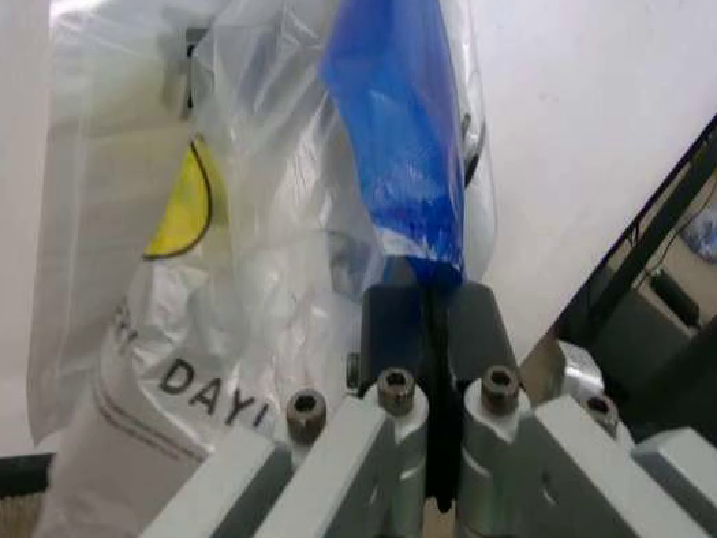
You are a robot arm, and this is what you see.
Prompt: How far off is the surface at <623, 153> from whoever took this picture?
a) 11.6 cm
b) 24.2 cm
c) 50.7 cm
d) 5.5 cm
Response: c)

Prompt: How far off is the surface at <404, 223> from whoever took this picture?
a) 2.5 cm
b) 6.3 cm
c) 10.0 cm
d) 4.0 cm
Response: c)

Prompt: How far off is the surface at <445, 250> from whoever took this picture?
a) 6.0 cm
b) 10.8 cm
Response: b)

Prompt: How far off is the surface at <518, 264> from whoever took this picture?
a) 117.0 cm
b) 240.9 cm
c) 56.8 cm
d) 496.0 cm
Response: c)

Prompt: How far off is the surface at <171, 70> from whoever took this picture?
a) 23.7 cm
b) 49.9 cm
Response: a)

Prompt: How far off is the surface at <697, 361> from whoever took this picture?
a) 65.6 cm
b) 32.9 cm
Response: a)

